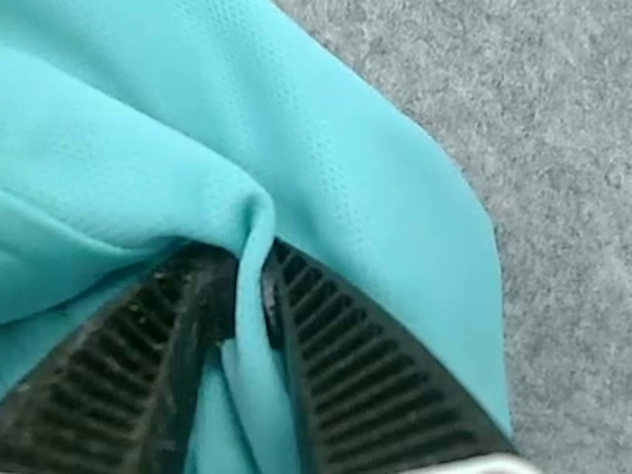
(1) Camera distance of the point at column 493, row 377?
Solution: 147 mm
(2) Camera distance of the point at column 593, row 276?
Solution: 200 mm
(3) Camera distance of the teal shirt at pixel column 8, row 46?
Solution: 134 mm
